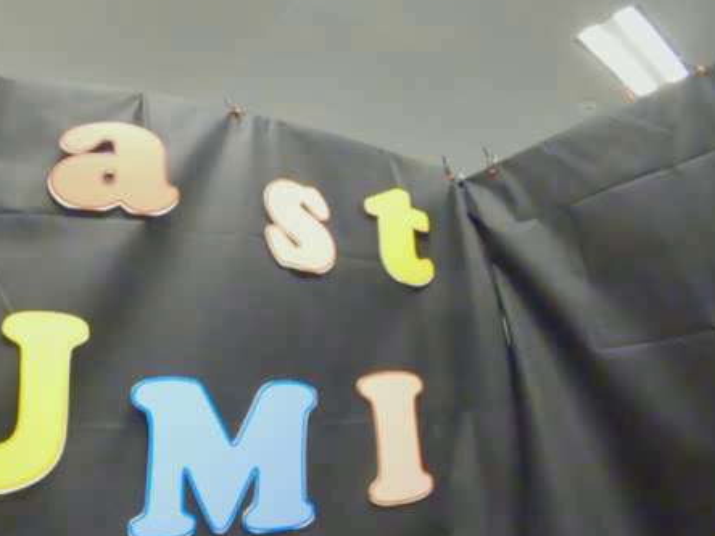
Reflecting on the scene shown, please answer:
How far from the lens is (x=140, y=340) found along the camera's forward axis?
80.6 cm

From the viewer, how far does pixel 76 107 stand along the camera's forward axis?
0.97 m

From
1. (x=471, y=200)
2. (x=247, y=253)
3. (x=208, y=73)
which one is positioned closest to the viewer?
(x=247, y=253)

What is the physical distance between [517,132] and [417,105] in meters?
0.69

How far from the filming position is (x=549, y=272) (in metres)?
1.29

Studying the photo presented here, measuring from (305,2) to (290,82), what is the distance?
522 mm

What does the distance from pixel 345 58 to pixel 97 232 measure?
190.2 centimetres

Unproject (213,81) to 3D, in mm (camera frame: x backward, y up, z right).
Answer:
(-2328, 1052, -601)

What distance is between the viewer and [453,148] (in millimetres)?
3007

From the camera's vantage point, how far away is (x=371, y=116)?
2.72m

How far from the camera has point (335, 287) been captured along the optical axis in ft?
3.73

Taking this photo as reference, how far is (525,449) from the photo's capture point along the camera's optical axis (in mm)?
1181

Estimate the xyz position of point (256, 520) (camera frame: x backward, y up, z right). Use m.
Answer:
(-0.785, -0.492, -0.144)

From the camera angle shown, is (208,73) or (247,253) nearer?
(247,253)

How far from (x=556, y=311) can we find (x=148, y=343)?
987mm

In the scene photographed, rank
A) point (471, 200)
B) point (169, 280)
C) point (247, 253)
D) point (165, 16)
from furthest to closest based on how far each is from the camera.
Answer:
point (165, 16) > point (471, 200) > point (247, 253) > point (169, 280)

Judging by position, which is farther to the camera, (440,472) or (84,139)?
(440,472)

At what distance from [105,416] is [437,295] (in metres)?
0.90

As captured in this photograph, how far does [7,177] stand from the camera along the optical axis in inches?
31.19

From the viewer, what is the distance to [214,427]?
815 millimetres

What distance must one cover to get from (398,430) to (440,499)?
212mm

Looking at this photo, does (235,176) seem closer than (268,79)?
Yes

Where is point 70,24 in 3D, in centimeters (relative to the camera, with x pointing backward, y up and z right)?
(-183.2, 131.4, -108.9)
